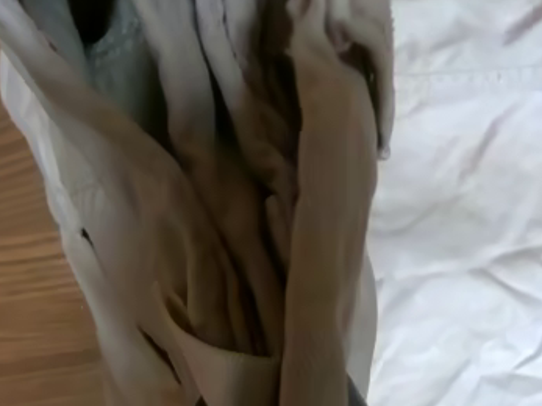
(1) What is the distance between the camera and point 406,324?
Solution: I'd say 11.3 inches.
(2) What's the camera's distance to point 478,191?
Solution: Depth: 11.1 inches.
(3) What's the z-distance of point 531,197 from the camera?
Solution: I'd say 11.2 inches.
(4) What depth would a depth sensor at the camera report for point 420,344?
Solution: Approximately 11.4 inches.
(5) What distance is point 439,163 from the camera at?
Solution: Estimated at 11.1 inches.
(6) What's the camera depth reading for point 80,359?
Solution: Estimated at 11.8 inches.
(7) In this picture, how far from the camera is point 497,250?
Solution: About 11.2 inches.
